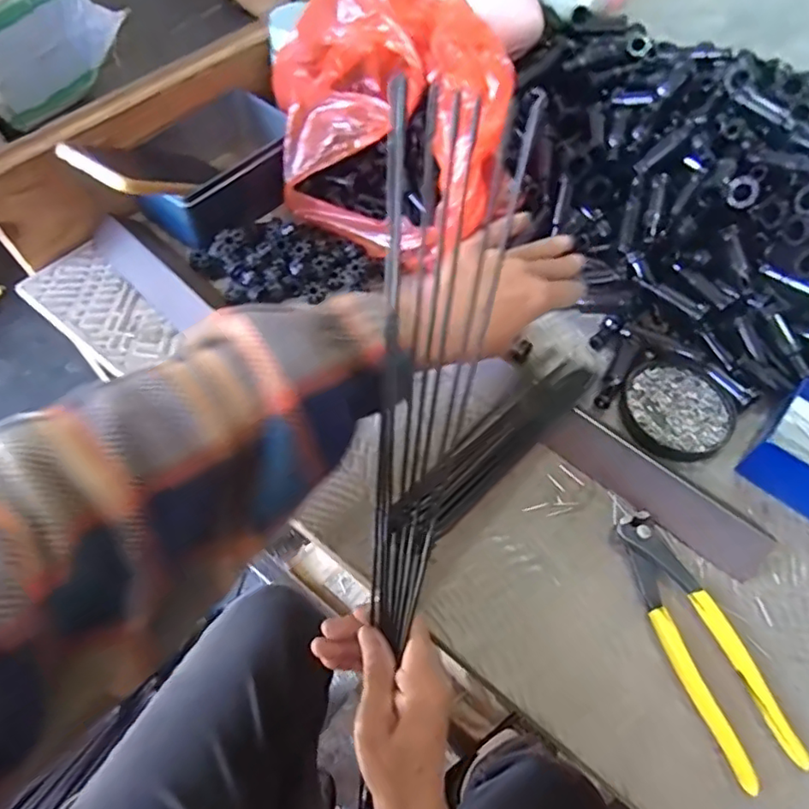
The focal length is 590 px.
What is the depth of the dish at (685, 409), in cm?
46.2
